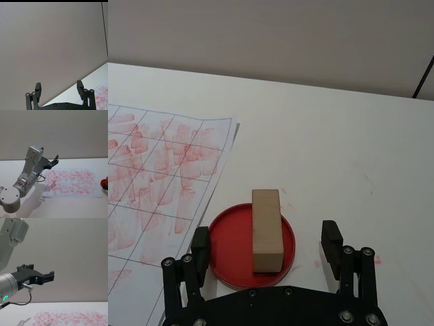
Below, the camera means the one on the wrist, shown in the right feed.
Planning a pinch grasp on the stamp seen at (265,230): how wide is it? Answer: About 1.7 cm.
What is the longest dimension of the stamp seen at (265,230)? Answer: About 5.0 cm.
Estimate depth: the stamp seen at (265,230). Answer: About 15.2 cm.
